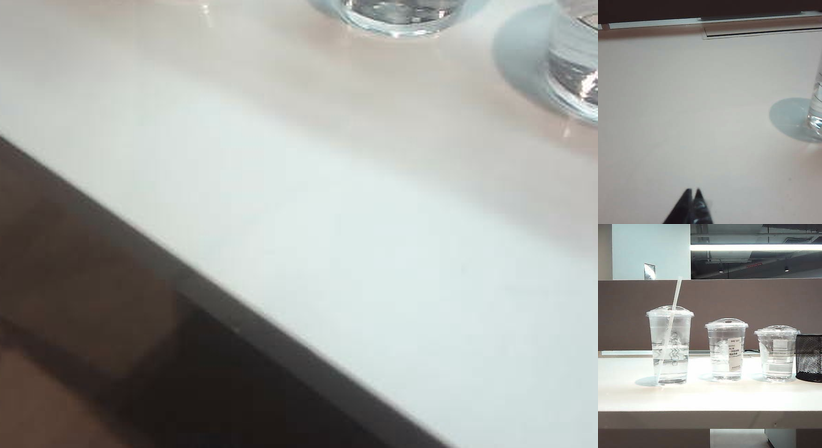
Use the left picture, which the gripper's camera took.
how far behind the spot at column 408, row 338, depth-wise, is the spot at column 315, row 77?
A. 4.5 centimetres
B. 8.9 centimetres
=> B. 8.9 centimetres
is the spot at column 391, row 89 closer than 13 centimetres to the camera
A. Yes
B. No
=> B. No
What's the camera depth reading for the spot at column 137, row 402?
A. 99.6 centimetres
B. 60.8 centimetres
C. 163.1 centimetres
=> A. 99.6 centimetres
Which one is less deep in the scene, the spot at column 61, row 293 or the spot at column 366, row 201?
A. the spot at column 61, row 293
B. the spot at column 366, row 201
=> B. the spot at column 366, row 201
Estimate the real-world distance between the spot at column 315, row 77 and the spot at column 137, row 402.
A. 41.8 centimetres
B. 83.9 centimetres
=> B. 83.9 centimetres
Along the viewing direction, how far away is the spot at column 65, row 325?
A. 219.5 centimetres
B. 109.7 centimetres
C. 27.4 centimetres
D. 54.8 centimetres
=> B. 109.7 centimetres
Estimate how far the spot at column 391, row 89 lies from the spot at column 65, row 325 in the physical scene.
A. 64.4 centimetres
B. 96.9 centimetres
=> B. 96.9 centimetres
